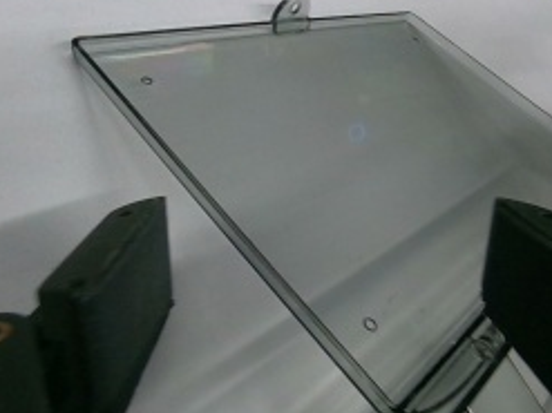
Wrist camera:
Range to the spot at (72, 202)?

Looks like 11.8 cm.

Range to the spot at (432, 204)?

Looks like 19.3 cm.

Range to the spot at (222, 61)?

Looks like 16.6 cm.

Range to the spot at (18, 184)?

Looks like 11.3 cm.

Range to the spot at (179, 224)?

Looks like 13.0 cm.

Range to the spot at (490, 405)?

Looks like 15.8 cm.

